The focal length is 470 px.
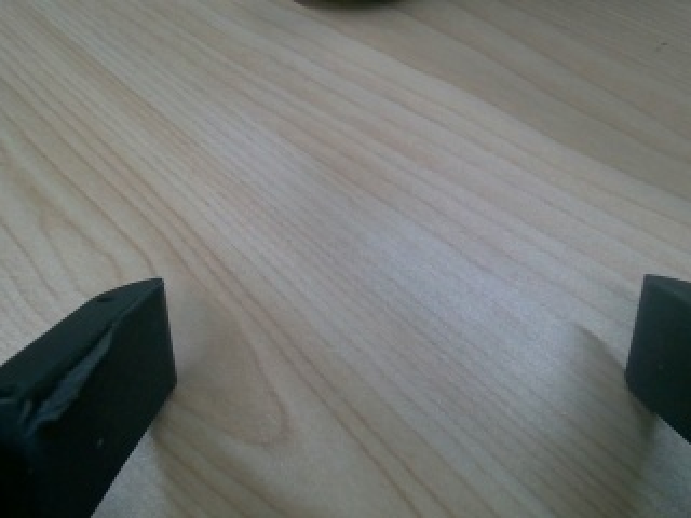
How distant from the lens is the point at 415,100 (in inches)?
6.58

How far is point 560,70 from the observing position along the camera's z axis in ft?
0.569

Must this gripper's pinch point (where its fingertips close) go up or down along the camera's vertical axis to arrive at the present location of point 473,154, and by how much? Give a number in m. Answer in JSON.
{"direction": "up", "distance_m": 0.041}

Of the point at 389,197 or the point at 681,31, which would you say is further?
the point at 681,31

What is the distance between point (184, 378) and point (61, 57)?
0.139 m

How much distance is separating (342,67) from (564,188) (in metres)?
0.090

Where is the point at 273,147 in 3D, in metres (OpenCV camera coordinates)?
(-0.024, -0.037, 0.158)

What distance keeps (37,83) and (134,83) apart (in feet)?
0.118

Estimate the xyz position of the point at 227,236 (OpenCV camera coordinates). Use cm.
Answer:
(-3.5, -0.7, 14.2)

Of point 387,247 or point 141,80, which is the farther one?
point 141,80

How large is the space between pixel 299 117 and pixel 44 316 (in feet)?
0.326

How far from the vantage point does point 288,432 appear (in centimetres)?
11.7

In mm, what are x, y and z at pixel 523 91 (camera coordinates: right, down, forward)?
(65, -61, 168)

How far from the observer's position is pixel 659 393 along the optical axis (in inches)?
3.32

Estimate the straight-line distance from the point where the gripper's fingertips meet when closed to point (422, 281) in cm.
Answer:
2.5

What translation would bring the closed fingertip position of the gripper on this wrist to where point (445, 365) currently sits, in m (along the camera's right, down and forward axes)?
(0.016, 0.022, 0.012)

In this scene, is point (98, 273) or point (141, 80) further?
point (141, 80)

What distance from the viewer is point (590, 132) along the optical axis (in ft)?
0.523

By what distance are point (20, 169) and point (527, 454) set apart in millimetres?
175

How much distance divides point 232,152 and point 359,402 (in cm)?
9.1

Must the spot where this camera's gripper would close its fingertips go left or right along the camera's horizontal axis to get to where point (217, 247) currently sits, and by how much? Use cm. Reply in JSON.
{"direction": "left", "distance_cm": 4.9}

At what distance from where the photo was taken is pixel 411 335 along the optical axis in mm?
128

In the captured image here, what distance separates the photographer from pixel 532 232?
0.142m

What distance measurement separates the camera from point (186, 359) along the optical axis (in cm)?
12.5

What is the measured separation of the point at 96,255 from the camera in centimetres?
14.0
